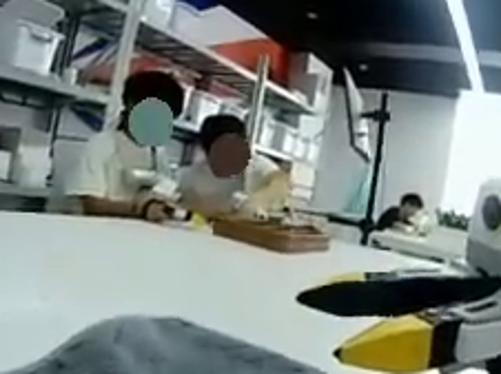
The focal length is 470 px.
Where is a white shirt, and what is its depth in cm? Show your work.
Pixel: (116, 167)
Edge pixels: (78, 161), (169, 171)
Apparent size = √((169 − 78)² + (171 − 161)²) = 92 px
Real size ≈ 35.2 cm
Depth = focal length × real size / apparent size = 470 × 35.2 / 92 = 179.8 cm
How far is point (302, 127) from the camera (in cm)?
506.3
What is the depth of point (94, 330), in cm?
26.1
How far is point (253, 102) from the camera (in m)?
3.656
